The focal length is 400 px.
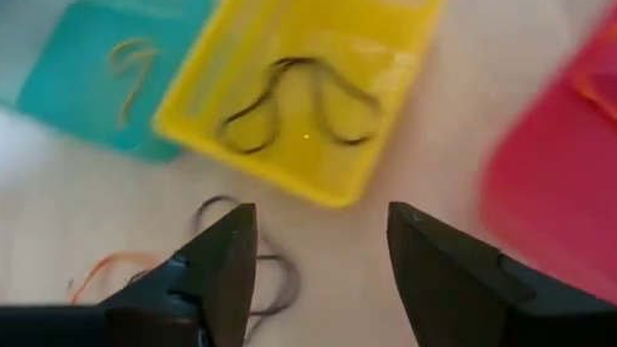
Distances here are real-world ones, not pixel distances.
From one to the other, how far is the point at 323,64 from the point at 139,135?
5.34 inches

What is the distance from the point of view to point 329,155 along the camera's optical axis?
0.787 ft

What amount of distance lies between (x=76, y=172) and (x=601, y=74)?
33.0cm

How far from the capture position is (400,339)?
0.686 feet

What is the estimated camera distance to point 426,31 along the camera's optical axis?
0.622 feet

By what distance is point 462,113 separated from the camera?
23.4 centimetres

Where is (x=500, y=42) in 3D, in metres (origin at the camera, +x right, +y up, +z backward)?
(0.113, 0.078, -0.241)

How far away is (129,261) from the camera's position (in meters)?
0.249

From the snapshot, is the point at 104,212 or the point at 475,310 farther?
the point at 104,212

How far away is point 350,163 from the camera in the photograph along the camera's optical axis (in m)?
0.236

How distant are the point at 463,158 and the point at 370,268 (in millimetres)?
80

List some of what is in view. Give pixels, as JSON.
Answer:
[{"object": "dark band", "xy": [272, 259]}, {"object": "yellowish band", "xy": [127, 105]}]

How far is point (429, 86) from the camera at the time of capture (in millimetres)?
242

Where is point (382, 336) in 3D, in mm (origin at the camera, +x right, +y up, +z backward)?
(37, -83, -211)

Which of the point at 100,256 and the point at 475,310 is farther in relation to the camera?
the point at 100,256

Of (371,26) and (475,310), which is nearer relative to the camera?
(475,310)

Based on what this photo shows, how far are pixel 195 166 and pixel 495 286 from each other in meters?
0.219

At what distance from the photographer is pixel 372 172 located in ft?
0.770
